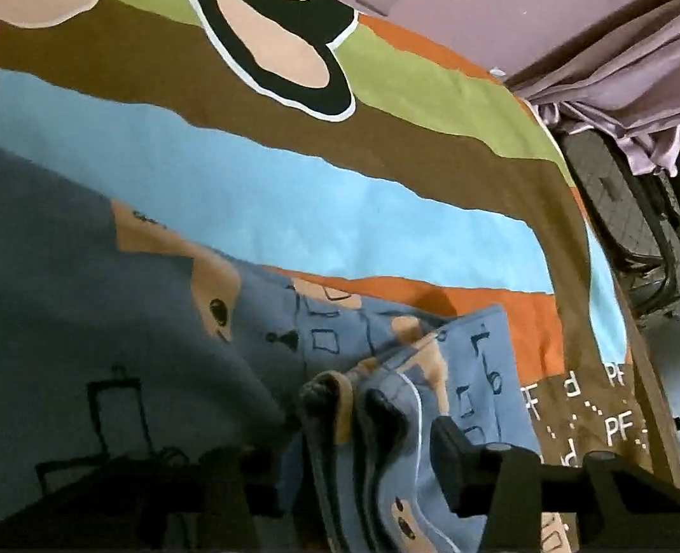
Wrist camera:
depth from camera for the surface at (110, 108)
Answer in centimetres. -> Approx. 14.9 centimeters
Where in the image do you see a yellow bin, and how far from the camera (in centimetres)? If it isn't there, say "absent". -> absent
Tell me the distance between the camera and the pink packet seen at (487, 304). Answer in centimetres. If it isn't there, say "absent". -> absent
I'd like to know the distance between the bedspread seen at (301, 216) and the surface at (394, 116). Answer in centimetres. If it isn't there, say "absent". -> Approx. 14.0 centimeters
